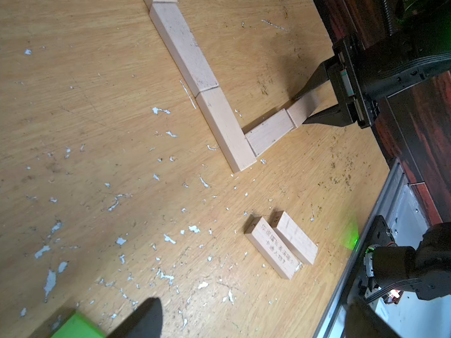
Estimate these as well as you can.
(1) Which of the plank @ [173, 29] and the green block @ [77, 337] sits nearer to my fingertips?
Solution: the green block
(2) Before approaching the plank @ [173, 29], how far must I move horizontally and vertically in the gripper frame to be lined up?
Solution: left 7.7 centimetres and up 12.0 centimetres
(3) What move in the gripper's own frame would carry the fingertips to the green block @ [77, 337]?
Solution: left 10.8 centimetres, down 5.5 centimetres and forward 2.0 centimetres
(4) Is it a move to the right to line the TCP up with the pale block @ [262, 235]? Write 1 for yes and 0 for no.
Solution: 1
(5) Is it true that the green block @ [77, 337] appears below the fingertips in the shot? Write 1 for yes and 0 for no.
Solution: 1
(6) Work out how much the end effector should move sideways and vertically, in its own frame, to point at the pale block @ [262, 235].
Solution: right 1.6 centimetres and down 6.9 centimetres
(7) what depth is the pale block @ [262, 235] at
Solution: about 24.3 centimetres
